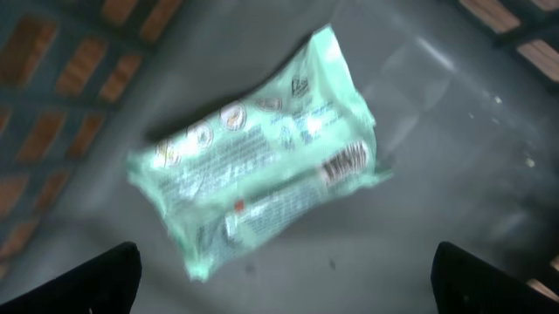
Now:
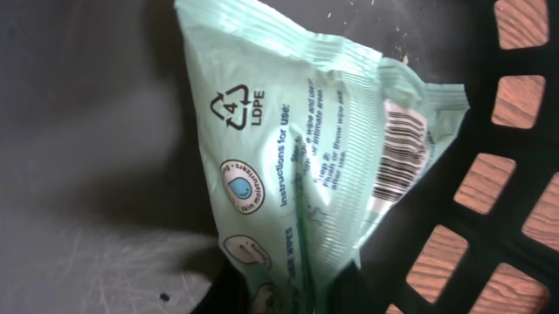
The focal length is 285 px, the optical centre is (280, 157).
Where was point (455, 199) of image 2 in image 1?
[553, 265]
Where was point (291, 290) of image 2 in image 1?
on the gripper
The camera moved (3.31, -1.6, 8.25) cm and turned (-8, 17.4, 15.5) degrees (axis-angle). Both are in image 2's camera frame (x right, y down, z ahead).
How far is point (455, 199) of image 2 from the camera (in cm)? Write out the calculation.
Match in image 1: (553, 265)
Lens distortion: small
With the camera's turn undone = (553, 265) rotated by (8, -17.4, -15.5) degrees = (427, 156)
Disparity in y = 156 - 199 = -43 px
Pixels from centre = 156 - 157 = -1 px
Depth = (focal length × move down - pixels from centre × move ahead) / disparity = (285 × (-1.6) - (-1) × 8.25) / (-43) = (-456 - (-8.25)) / (-43) = -447.75 / (-43) = 10.4 cm
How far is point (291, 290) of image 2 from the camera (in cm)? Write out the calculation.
Match in image 1: it moves with the camera, so can't triangulate
Depth by eye ≈ 6.9 cm
